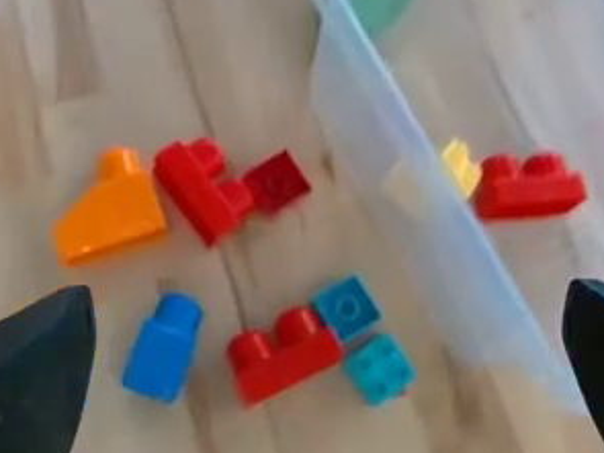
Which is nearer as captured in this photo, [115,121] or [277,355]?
[277,355]

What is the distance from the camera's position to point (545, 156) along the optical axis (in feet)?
1.447

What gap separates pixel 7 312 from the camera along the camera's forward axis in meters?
0.393

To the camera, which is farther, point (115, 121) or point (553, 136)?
point (553, 136)

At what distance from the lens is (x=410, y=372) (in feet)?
1.313

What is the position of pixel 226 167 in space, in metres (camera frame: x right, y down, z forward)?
(-0.049, -0.039, 0.432)

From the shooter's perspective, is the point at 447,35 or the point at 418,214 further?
the point at 447,35

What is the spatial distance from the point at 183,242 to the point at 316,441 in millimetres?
146

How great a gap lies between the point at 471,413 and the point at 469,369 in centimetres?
2.6

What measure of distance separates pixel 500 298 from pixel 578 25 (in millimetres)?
303

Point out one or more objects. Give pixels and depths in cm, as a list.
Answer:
- blue block (166,345): 37.3 cm
- orange block (107,208): 38.5 cm
- red block (531,183): 42.8 cm

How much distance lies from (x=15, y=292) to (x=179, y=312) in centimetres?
10.3

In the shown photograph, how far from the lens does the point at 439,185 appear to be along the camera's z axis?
29.8cm

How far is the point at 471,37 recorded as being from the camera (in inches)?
19.17

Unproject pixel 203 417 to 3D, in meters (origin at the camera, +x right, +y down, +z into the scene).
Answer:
(-0.059, 0.113, 0.398)

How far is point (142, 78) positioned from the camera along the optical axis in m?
0.439

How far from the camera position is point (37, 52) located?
16.99 inches

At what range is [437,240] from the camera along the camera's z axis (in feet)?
1.109
